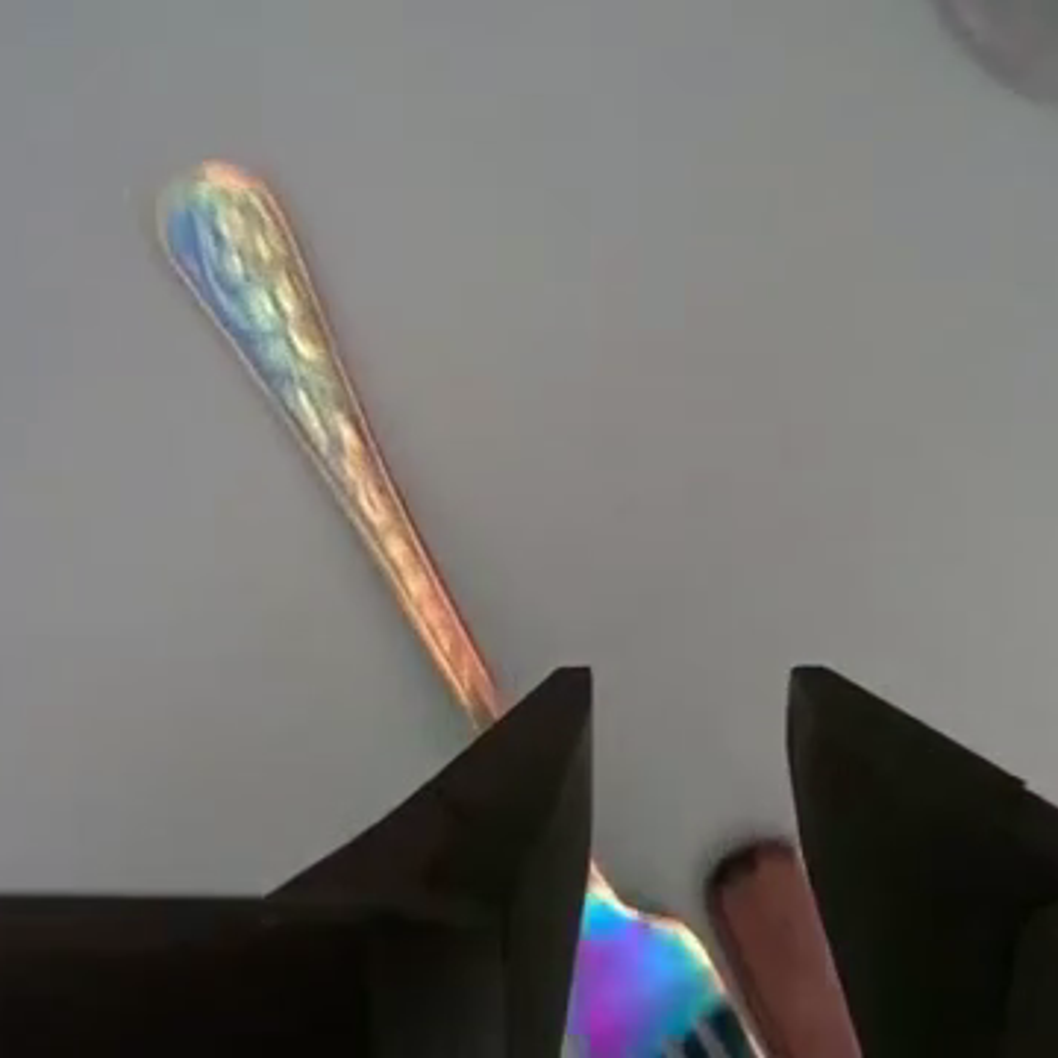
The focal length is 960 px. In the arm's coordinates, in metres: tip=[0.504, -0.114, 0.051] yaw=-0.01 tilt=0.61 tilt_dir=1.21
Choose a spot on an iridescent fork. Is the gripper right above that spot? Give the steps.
Iridescent fork: at (324, 442)
Going straight down, the gripper lands at: (594, 718)
Gap right in the image ~ -0.044 m
Gap up in the image ~ 0.044 m
Image right, in the arm's axes = (cos(yaw), sin(yaw)) = (cos(-0.01), sin(-0.01)) = (1.000, -0.010)
Image up, in the arm's axes = (-sin(yaw), cos(yaw)) = (0.010, 1.000)
Move = gap right * image right + gap up * image up = -0.044 * (1.000, -0.010) + 0.044 * (0.010, 1.000) = (-0.044, 0.044) m
New position = tip + move = (0.504, -0.114) + (-0.044, 0.044) = (0.460, -0.070) m
Length of the move = sqrt((-0.044)**2 + 0.044**2) = 0.062 m
Lined up (within 0.02 m)? 0.062 >= 0.02, so no
